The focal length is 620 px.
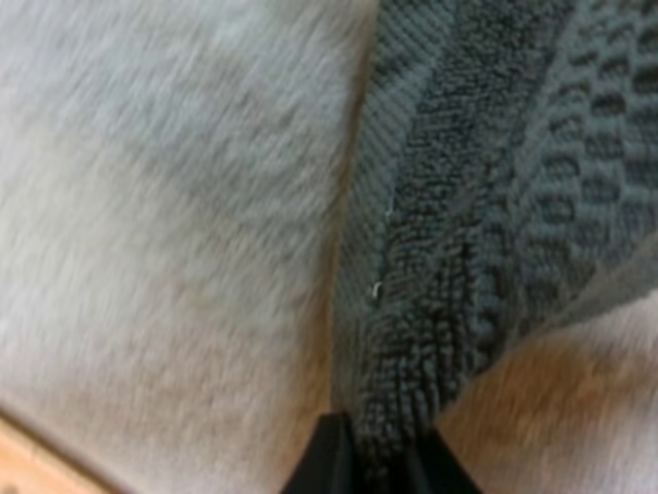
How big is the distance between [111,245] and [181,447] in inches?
2.53

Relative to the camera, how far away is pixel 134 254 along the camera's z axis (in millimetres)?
173

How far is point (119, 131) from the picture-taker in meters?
0.17

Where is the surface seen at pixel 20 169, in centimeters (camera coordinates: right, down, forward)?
(-8.4, -2.3, 16.8)

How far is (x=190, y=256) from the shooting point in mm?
174

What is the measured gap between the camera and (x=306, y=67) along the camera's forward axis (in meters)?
0.16

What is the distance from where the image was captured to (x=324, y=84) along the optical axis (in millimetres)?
166

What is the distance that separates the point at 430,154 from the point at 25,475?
0.486 ft

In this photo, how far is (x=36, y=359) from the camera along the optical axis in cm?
17.8

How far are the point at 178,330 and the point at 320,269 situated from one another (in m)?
0.04

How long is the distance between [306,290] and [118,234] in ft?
0.18

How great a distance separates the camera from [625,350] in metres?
0.17

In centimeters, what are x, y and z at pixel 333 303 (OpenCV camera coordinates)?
(-0.1, 1.3, 17.3)

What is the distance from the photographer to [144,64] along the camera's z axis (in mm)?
163

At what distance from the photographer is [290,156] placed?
0.555ft

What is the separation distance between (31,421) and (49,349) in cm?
2.3

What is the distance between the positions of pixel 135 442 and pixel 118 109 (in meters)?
0.10

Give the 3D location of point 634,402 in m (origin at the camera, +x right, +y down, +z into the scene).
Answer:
(0.085, 0.042, 0.180)
